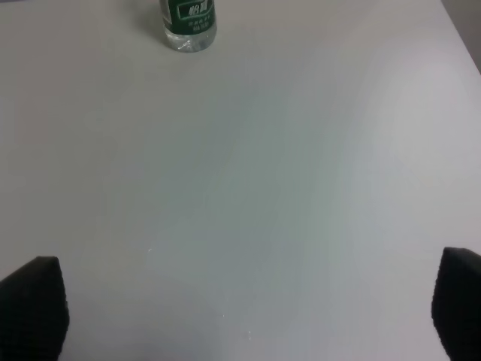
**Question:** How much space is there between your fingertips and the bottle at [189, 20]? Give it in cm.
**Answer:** About 38.3 centimetres.

